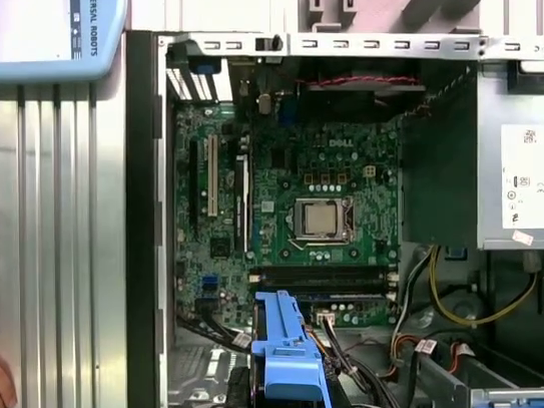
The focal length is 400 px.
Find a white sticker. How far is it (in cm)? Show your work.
Location: (528, 146)
Opposite edges: (528, 125), (530, 227)
Span in pixels = sqrt((530 - 528)^2 + (227 - 125)^2) = 102 px
True span ≈ 7.7 cm
Depth = focal length * true span / span in pixels = 400 * 7.7 / 102 = 30.2 cm
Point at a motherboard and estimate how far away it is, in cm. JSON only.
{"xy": [288, 207], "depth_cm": 43.4}
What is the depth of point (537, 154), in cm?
29.7
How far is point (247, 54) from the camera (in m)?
0.28
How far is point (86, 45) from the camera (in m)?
0.41
